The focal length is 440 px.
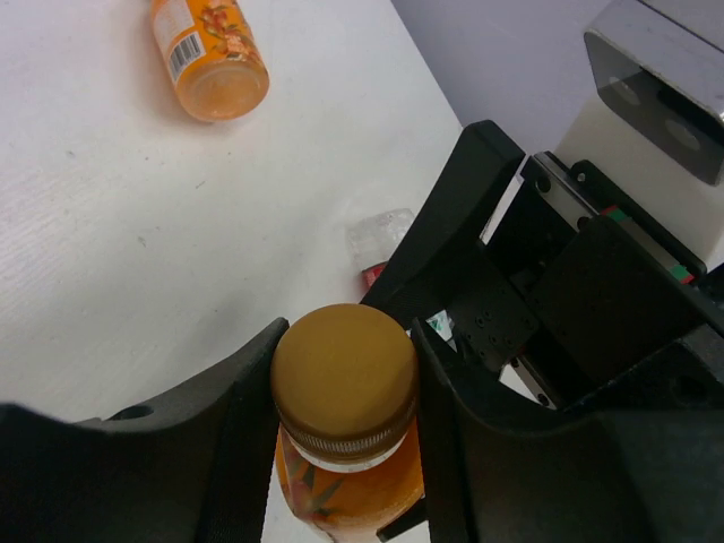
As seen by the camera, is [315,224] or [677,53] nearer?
[677,53]

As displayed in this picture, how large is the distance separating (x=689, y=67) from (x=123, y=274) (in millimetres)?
289

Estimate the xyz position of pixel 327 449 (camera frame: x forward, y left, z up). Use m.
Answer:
(0.110, 0.011, -0.044)

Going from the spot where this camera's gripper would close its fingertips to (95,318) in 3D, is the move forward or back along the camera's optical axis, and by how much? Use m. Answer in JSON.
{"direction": "forward", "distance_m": 0.109}

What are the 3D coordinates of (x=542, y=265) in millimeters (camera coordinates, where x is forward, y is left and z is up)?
(165, -65, 4)

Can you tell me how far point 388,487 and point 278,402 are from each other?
0.049m

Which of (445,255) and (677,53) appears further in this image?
(445,255)

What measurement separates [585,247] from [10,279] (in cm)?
27.6

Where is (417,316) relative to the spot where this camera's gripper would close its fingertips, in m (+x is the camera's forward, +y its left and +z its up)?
(0.048, -0.030, 0.006)

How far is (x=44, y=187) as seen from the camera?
0.251 m

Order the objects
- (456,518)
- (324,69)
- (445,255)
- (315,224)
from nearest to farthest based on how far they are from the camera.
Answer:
(456,518) → (445,255) → (315,224) → (324,69)

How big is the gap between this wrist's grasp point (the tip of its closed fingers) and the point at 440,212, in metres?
0.058

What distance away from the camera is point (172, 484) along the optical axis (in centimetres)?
6.3

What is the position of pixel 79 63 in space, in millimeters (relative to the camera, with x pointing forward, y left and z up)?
(278, 185, 135)

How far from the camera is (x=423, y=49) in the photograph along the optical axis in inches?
24.55

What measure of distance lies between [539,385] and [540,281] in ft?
0.177

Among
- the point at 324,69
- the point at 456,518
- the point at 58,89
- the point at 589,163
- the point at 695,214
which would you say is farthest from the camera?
the point at 324,69

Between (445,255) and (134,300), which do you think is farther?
(134,300)

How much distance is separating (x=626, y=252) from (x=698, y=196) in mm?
24

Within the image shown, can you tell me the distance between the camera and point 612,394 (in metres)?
0.127

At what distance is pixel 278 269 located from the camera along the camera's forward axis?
359 mm

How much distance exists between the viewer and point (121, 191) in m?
0.282

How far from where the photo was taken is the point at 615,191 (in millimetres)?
136

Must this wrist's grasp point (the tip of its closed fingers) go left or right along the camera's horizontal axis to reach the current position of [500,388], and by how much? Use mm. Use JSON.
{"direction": "right", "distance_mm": 34}

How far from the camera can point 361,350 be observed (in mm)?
117

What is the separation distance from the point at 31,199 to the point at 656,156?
11.76 inches

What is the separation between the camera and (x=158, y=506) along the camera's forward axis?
0.200 ft
